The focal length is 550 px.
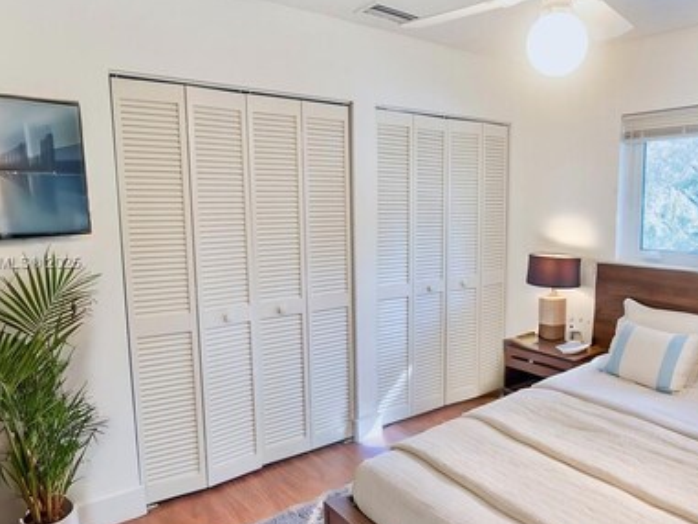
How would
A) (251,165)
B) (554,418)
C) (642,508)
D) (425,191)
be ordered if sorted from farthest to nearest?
(425,191) > (251,165) > (554,418) > (642,508)

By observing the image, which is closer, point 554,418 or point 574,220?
point 554,418

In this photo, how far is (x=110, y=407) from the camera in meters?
2.66

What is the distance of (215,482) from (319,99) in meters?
2.10

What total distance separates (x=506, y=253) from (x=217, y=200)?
210cm

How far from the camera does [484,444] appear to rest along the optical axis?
207cm

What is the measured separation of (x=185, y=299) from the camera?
111 inches

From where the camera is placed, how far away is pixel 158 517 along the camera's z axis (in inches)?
109

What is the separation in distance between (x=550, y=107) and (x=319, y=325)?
221cm

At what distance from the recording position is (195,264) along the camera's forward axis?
2.80 meters

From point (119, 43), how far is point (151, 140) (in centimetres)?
41

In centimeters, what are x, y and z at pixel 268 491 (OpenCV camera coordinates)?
(-40, 119, 293)

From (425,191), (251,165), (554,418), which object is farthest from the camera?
(425,191)

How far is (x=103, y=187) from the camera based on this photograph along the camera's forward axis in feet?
8.38

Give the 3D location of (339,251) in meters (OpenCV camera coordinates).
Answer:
(-0.03, -0.06, 3.22)

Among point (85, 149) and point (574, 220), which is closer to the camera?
point (85, 149)

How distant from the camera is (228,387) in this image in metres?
2.97

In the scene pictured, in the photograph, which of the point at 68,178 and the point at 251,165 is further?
the point at 251,165

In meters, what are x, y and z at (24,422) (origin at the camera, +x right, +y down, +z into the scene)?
(-1.17, 0.59, 2.22)

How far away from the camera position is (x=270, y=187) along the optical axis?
2970 mm

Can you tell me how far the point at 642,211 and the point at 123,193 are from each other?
2936mm

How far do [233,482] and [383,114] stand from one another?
7.30ft

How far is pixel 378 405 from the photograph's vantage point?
348 centimetres
